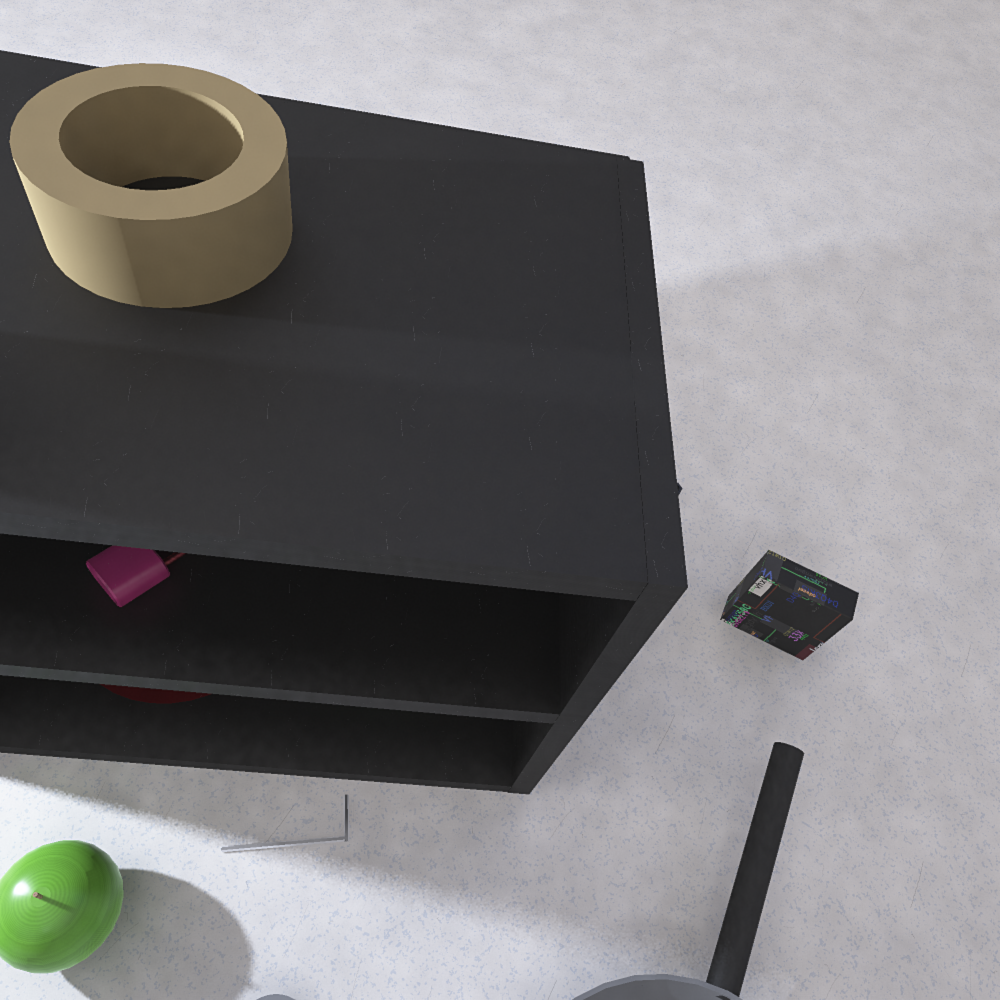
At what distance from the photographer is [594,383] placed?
0.38m

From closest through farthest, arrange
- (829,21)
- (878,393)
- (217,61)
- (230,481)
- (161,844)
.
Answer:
(230,481), (161,844), (878,393), (217,61), (829,21)

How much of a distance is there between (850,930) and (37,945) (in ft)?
1.78

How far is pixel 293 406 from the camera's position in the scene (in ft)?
1.14

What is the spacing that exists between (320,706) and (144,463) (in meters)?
0.33

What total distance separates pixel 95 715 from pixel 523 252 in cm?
44.1

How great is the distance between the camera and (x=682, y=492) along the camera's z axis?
0.79 meters

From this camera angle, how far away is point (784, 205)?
108.9 cm

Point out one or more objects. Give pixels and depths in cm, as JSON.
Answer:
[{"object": "hex key", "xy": [298, 842], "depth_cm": 56.5}]

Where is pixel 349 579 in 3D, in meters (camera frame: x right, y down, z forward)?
(-0.091, 0.048, 0.487)

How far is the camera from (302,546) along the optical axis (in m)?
0.31

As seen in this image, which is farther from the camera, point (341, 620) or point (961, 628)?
point (961, 628)

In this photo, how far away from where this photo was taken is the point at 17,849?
1.769 feet

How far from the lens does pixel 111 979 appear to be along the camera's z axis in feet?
1.67

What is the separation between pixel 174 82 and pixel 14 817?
0.48m

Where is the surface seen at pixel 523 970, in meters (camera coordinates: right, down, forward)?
(0.016, 0.318, 0.547)

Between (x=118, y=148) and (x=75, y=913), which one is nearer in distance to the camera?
(x=118, y=148)

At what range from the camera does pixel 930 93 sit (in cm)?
133.0
